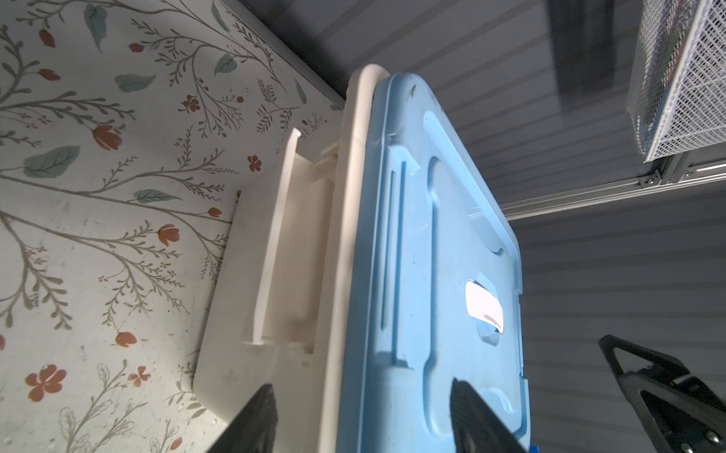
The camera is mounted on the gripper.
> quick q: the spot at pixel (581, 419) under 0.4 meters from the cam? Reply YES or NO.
NO
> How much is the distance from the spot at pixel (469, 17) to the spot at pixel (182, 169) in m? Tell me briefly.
Around 0.362 meters.
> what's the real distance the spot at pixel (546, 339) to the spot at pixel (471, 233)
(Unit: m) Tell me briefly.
Best guess: 0.675 meters.
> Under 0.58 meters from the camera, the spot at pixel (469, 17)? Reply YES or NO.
YES
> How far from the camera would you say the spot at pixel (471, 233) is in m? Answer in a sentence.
The spot at pixel (471, 233) sits about 0.250 meters away.
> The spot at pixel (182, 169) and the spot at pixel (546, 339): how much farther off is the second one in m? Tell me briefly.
Something like 0.492 meters.
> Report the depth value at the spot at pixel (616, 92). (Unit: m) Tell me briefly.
Roughly 0.453 meters.
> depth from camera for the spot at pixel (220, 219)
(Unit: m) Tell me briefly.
Approximately 0.260 meters.
